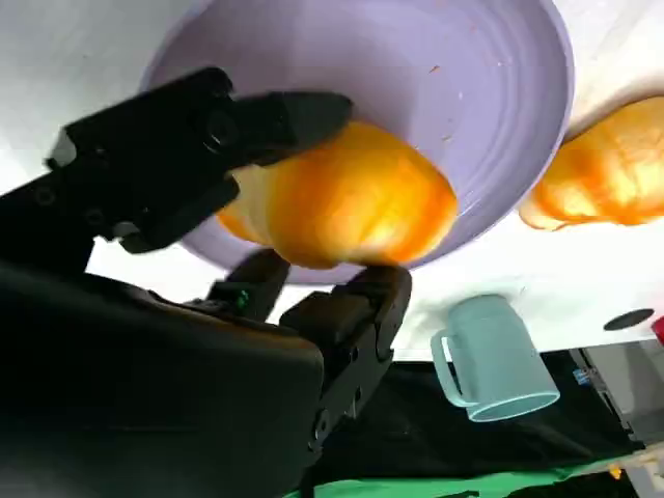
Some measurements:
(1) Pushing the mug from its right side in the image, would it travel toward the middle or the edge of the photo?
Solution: The middle.
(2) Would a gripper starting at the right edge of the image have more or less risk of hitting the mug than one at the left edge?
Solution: More.
